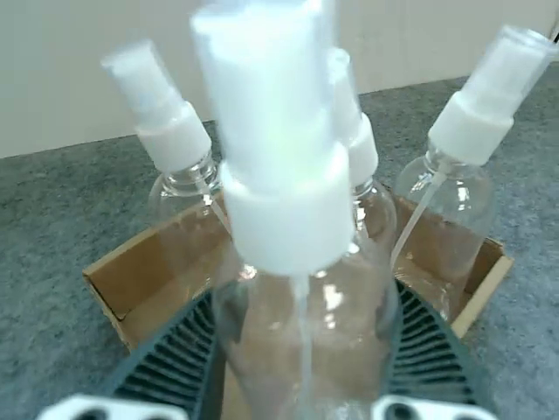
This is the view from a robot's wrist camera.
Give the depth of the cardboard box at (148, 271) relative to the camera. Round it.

0.22 metres

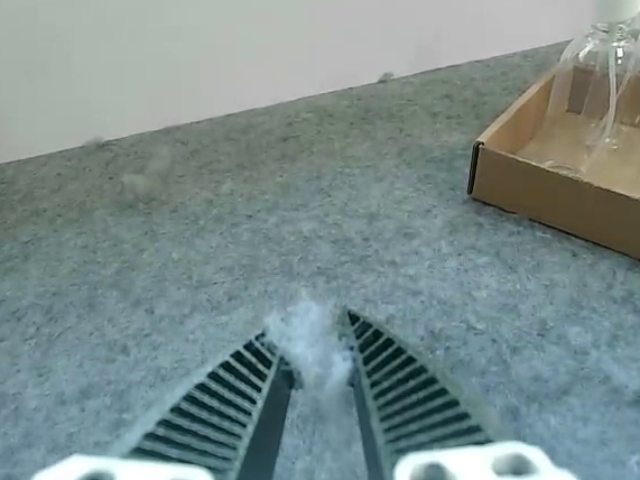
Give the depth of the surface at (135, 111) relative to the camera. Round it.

0.42 metres

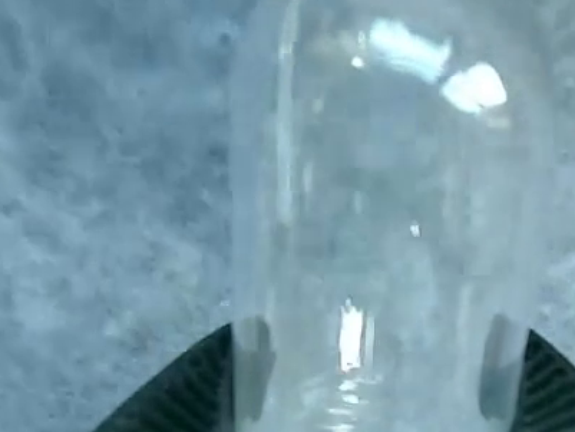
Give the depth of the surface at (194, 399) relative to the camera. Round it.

0.11 metres

